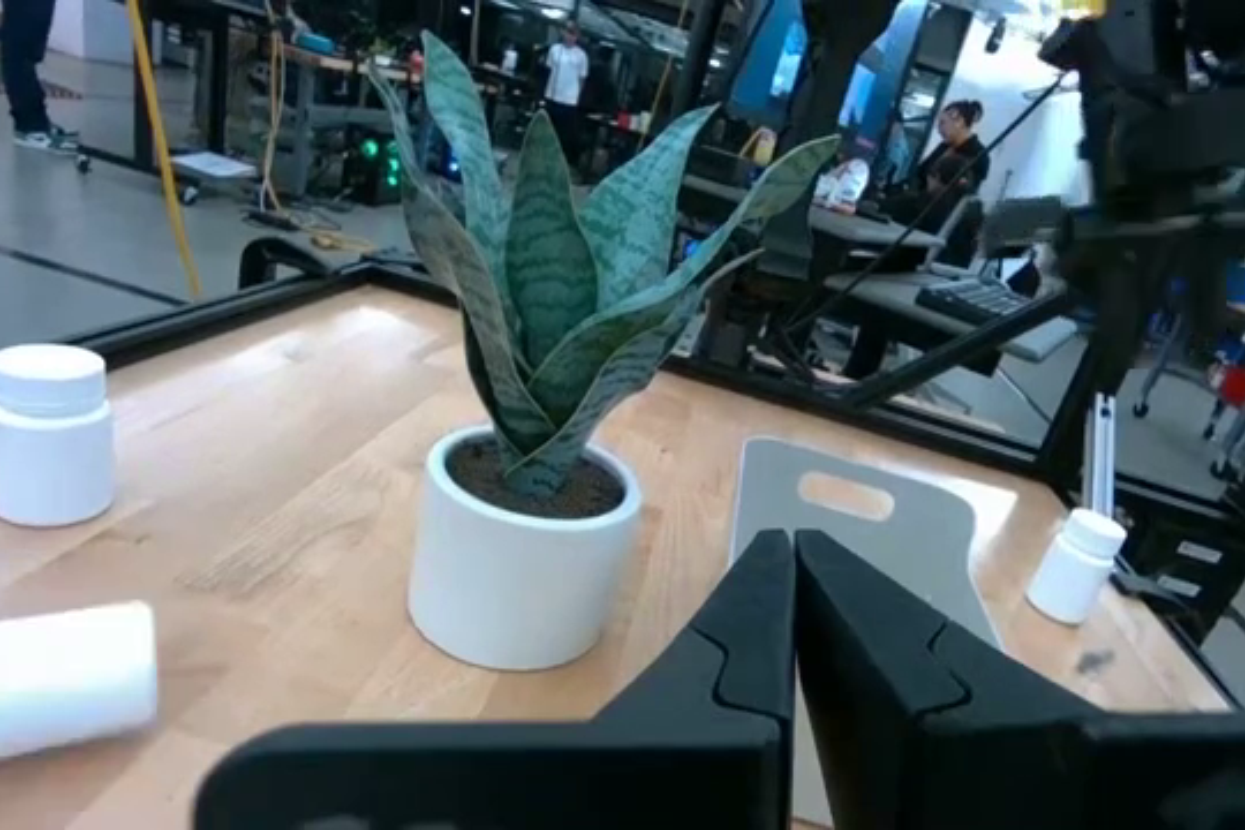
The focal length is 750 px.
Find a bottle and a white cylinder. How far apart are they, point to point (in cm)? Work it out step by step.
Bottle: at (51, 436), depth ≈ 30.8 cm
White cylinder: at (61, 665), depth ≈ 22.9 cm
Difference in the image plane ≈ 10.1 cm
Depth difference = 30.8 - 22.9 = 7.9 cm
Straight-line distance = √(difference in the image plane² + depth difference²) = √(10.1² + 7.9²) = 12.8 cm
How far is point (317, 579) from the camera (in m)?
0.339
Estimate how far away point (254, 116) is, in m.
3.605
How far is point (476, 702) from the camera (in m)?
0.301
